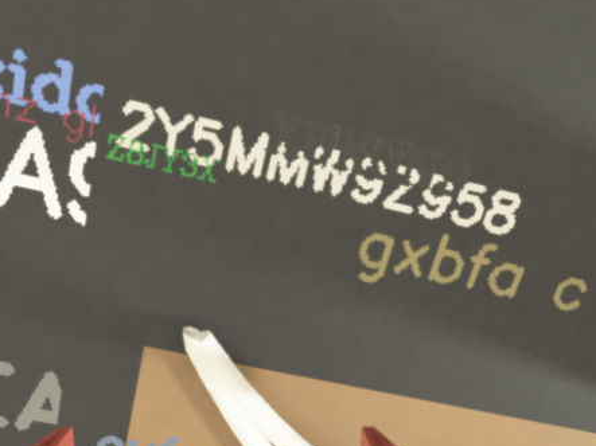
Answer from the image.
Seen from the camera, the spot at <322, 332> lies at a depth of 0.129m.
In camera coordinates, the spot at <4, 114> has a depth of 0.108m.
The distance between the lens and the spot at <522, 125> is 0.124m.
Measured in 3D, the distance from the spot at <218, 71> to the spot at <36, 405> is 0.103m.
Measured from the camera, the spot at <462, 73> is 0.119m away.
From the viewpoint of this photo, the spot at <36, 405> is 0.123m away.
